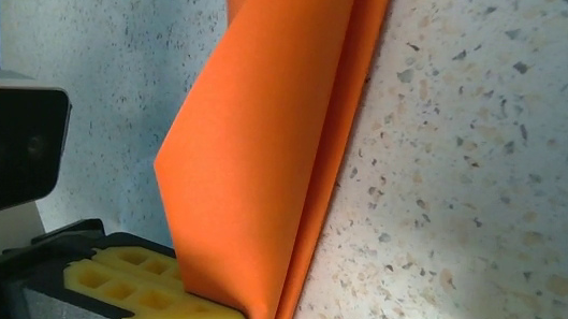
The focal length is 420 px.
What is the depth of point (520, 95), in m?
0.088
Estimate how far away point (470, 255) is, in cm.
9.8
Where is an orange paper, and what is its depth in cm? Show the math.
Pixel: (250, 156)
Opposite edges: (164, 141), (331, 191)
Span in the image = sqrt((331 - 164)**2 + (191 - 141)**2) = 174 px
True span ~ 5.1 cm
Distance from the camera = focal length * true span / span in the image = 420 * 5.1 / 174 = 12.3 cm
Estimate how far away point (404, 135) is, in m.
0.109
